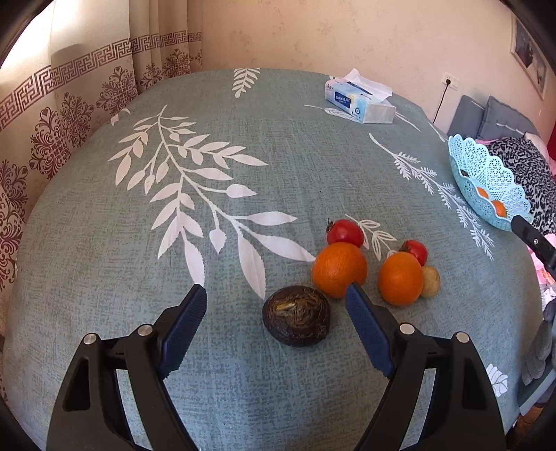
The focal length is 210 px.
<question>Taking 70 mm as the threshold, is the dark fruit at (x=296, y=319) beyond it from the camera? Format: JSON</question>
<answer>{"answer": true}</answer>
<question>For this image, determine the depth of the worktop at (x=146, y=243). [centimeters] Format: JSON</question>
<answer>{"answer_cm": 15.6}</answer>
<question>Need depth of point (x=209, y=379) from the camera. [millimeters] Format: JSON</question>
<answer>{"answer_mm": 102}</answer>
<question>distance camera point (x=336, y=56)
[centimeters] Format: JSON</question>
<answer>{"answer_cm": 81.9}</answer>
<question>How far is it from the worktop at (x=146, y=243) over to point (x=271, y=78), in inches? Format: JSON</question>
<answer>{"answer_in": 17.3}</answer>
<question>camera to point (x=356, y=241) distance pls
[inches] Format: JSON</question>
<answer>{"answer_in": 6.0}</answer>
